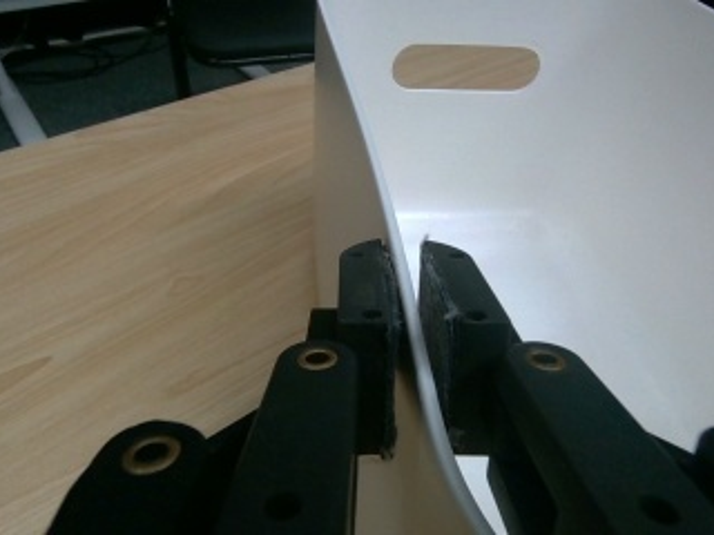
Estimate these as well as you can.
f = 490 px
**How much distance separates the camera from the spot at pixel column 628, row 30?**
Around 25 centimeters

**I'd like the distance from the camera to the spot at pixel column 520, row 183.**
Around 31 centimeters

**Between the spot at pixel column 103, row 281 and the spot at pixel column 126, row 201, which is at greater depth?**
The spot at pixel column 126, row 201

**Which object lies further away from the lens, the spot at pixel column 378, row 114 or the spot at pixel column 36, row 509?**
The spot at pixel column 378, row 114

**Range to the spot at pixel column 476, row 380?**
Around 8 centimeters

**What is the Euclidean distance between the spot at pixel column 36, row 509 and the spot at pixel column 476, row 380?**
Around 20 centimeters

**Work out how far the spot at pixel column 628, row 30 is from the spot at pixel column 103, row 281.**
Around 31 centimeters

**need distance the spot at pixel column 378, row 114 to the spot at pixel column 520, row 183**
Around 10 centimeters

